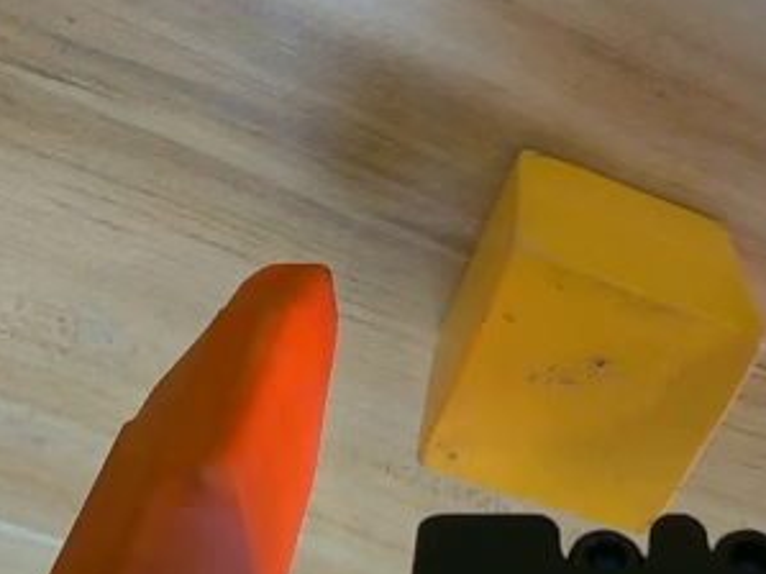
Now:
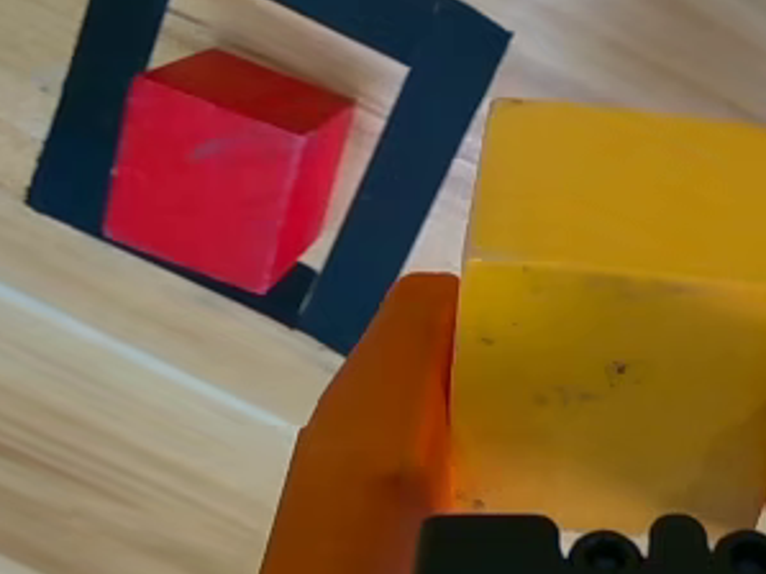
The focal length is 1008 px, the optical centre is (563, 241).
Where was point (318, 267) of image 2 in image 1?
out of view
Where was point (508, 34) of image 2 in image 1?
out of view
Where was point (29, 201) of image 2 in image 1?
out of view
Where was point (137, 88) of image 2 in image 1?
out of view
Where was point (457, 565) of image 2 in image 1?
on the gripper
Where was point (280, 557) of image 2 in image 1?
on the gripper
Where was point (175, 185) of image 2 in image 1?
out of view
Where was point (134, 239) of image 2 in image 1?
out of view
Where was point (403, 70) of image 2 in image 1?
out of view
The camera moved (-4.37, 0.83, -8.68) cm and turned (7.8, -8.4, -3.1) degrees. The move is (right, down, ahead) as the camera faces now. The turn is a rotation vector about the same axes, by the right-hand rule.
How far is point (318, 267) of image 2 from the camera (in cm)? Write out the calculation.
Match in image 1: out of view, so can't triangulate
Estimated depth ≈ 27.2 cm
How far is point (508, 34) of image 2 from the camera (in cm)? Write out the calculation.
Match in image 1: out of view, so can't triangulate
Estimated depth ≈ 24.7 cm
